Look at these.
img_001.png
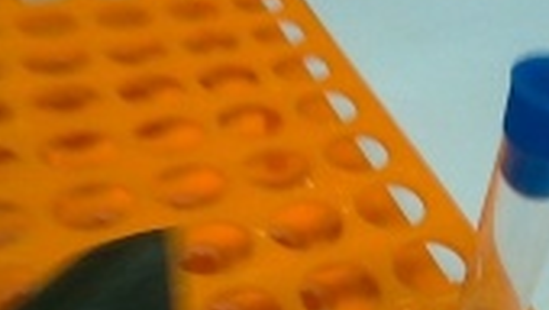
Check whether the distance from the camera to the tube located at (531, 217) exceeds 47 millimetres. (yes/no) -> Yes.
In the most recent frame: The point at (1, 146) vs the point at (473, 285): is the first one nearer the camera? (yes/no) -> No.
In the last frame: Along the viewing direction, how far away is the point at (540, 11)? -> 367 millimetres.
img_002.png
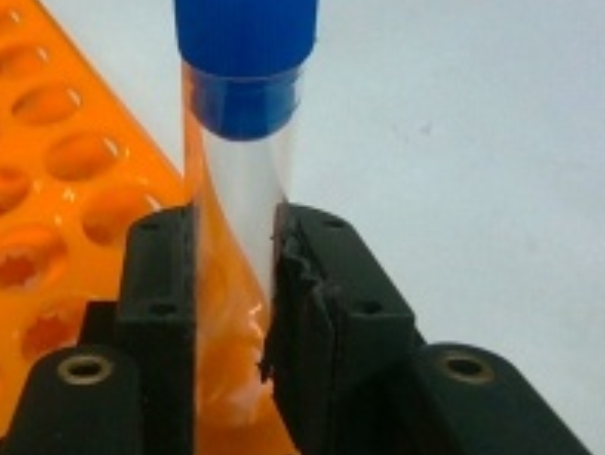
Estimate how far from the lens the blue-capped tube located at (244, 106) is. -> 65 millimetres.
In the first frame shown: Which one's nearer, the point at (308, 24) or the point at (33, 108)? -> The point at (33, 108).
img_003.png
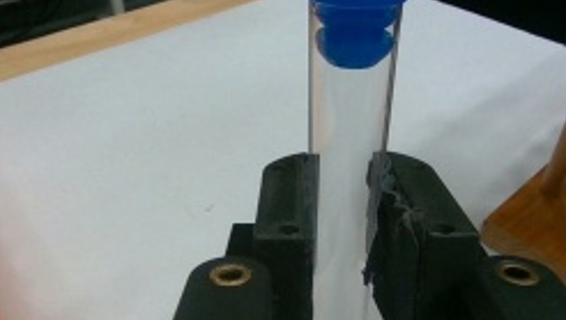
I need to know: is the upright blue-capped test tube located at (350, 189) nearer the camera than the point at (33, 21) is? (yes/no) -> Yes.
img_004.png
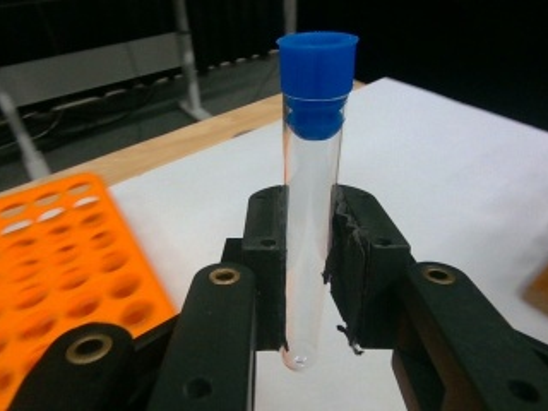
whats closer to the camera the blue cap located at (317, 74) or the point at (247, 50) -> The blue cap located at (317, 74).
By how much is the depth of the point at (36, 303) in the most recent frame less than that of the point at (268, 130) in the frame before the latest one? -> 129 millimetres.
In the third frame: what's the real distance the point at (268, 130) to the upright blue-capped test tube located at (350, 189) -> 253 millimetres.
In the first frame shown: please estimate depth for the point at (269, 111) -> 209 millimetres.
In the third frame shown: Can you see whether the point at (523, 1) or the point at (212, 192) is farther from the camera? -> The point at (523, 1).
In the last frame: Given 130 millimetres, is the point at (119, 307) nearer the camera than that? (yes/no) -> No.
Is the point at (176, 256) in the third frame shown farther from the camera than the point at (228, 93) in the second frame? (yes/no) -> Yes.
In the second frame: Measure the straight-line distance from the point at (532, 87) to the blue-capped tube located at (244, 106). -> 224 millimetres.
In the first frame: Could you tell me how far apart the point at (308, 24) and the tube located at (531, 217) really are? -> 149 millimetres.
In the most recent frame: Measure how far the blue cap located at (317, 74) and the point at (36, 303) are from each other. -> 207 millimetres.
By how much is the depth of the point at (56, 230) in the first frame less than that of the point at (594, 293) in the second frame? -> 34 millimetres.
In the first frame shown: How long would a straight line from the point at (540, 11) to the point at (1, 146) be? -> 281 millimetres.
